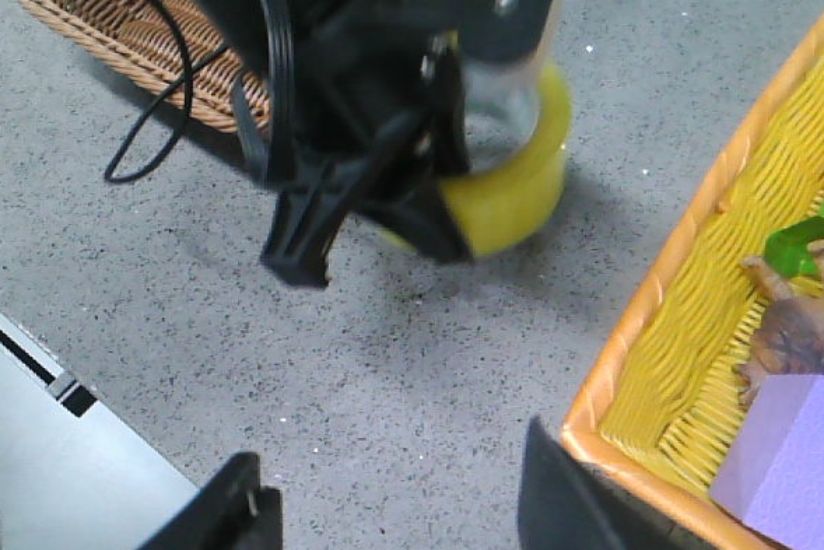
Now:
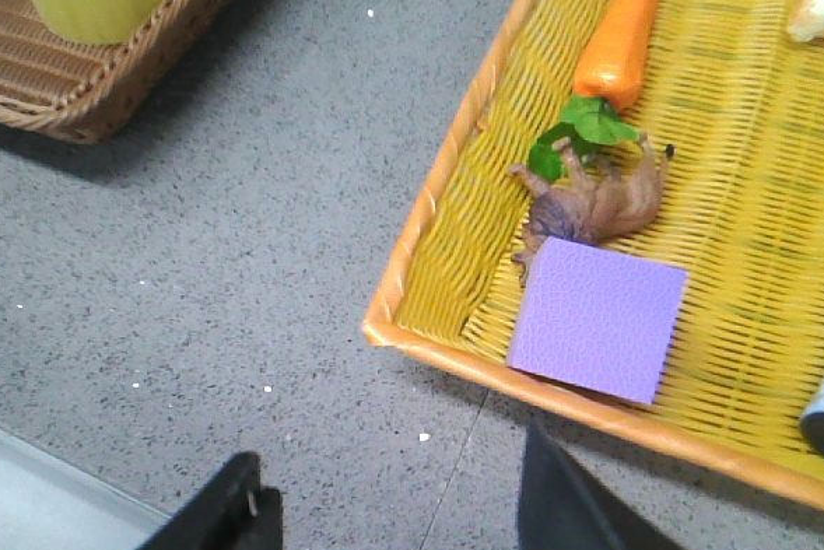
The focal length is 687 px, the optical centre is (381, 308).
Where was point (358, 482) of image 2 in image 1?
out of view
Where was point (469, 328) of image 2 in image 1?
[667, 439]
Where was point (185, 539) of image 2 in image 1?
on the gripper
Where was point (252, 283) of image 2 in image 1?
[420, 330]
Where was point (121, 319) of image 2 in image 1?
[278, 343]
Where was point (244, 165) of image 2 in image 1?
hidden
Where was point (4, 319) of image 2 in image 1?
[162, 319]
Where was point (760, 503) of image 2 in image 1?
out of view
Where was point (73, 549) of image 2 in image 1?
[156, 510]
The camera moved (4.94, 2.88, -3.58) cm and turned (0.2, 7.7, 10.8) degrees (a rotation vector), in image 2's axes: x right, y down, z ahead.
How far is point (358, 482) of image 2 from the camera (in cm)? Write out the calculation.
Match in image 1: out of view, so can't triangulate
Depth by eye ≈ 34.3 cm
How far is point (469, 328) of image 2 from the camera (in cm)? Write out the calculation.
Match in image 1: (667, 439)
Lens distortion: small
With the camera's turn undone = (667, 439) rotated by (-0.2, -7.7, -10.8) degrees = (583, 390)
Disparity in x = 583 - 469 = 114 px
Pixels from centre = 583 - 381 = 202 px
Depth = (focal length · move right - pixels from centre · move ahead) / disparity = (687 · 4.94 - 202 · (-3.58)) / 114 = (3393.78 - (-723.16)) / 114 = 4116.94 / 114 = 36.1 cm
